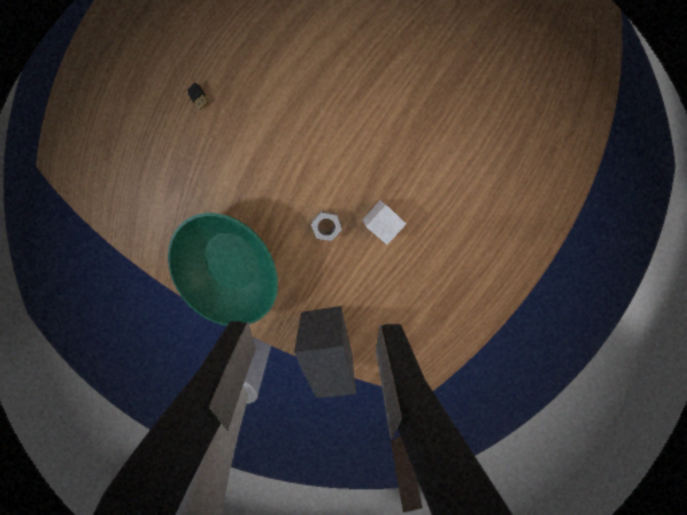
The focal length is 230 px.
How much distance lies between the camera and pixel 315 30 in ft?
0.485

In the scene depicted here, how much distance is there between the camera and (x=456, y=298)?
0.898 ft

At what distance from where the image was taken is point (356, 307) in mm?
271

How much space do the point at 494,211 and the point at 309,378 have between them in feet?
0.929

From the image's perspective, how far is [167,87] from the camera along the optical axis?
6.08 inches

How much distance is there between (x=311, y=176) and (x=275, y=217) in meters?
0.055

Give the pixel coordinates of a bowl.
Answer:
(222, 268)

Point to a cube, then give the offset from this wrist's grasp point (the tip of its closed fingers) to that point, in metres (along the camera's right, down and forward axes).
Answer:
[383, 221], offset (0.048, -0.066, 0.111)

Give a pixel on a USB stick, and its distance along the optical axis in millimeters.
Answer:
(197, 95), 158 millimeters

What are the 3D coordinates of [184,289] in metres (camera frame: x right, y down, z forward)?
(-0.180, 0.036, 0.218)

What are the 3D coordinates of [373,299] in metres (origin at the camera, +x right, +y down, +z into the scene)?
(0.035, 0.050, 0.267)

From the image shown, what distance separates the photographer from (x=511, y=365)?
144.1cm

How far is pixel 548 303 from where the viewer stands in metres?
1.199

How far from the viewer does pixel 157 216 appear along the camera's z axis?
213mm

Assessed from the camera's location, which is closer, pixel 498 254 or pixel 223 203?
pixel 223 203

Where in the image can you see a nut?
(326, 234)

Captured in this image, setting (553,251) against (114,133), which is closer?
(114,133)

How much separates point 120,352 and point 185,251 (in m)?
2.292

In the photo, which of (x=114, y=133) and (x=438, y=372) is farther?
(x=438, y=372)

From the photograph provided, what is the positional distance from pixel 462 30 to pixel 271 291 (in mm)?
362

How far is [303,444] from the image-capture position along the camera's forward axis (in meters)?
1.779

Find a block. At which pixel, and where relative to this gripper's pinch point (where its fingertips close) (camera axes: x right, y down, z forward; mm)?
(325, 352), offset (-4, 56, 115)
